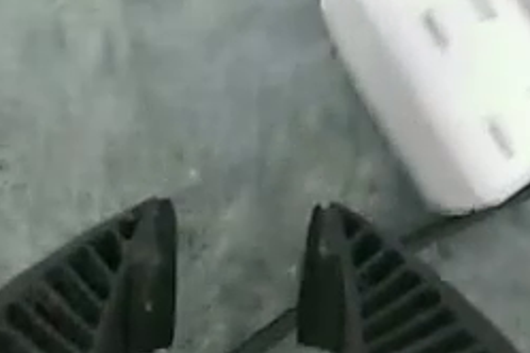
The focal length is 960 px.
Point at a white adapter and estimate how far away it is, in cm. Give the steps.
Pixel: (460, 81)
Opposite edges: (362, 99), (522, 6)
Size in the image = √((522 − 362)² + (99 − 6)²) = 185 px
Real size ≈ 3.6 cm
Depth = focal length × real size / size in the image = 960 × 3.6 / 185 = 18.7 cm
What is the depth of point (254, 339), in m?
0.170
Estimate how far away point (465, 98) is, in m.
0.175
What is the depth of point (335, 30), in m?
0.192
